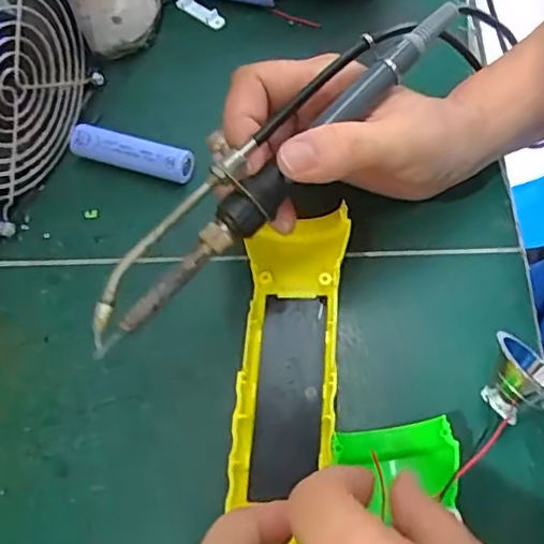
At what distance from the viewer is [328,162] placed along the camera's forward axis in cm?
24.3

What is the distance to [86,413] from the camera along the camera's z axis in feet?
0.993

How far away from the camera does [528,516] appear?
26.1 centimetres

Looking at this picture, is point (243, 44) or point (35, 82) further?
point (243, 44)

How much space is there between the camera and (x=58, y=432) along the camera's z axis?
30.0 cm

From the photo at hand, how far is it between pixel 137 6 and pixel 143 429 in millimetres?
243

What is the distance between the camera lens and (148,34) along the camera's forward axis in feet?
1.266

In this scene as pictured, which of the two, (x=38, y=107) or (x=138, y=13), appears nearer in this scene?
(x=38, y=107)

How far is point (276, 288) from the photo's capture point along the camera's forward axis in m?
0.301

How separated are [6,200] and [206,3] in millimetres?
177

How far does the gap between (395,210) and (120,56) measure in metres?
0.199

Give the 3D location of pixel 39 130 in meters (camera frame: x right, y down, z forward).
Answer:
(-0.119, -0.075, 0.338)

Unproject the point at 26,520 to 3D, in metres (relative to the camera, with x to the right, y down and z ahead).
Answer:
(-0.100, 0.104, 0.287)

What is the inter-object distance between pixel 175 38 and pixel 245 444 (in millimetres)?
261

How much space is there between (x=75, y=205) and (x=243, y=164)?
136 mm

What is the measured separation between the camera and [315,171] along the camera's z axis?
0.244m

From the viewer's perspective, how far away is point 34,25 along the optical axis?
309 mm

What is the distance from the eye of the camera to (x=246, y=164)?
251mm

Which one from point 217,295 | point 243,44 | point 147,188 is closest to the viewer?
point 217,295

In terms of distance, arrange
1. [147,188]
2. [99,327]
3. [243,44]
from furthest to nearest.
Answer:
[243,44] → [147,188] → [99,327]

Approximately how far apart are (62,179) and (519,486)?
0.285 metres

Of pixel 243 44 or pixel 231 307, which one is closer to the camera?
pixel 231 307

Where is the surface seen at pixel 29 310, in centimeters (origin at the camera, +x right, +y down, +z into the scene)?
(-11.8, 1.8, 33.0)
